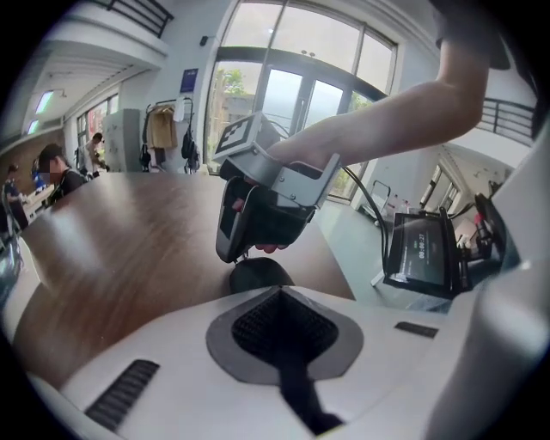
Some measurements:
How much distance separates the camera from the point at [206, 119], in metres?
~1.993 metres.
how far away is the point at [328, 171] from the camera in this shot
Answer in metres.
~0.113 metres.
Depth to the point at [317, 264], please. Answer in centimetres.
~25.1 centimetres.
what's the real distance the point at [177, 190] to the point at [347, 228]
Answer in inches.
~88.8 inches.
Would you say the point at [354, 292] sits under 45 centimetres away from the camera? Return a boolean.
False
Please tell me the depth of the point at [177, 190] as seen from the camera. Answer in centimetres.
~38.6 centimetres.
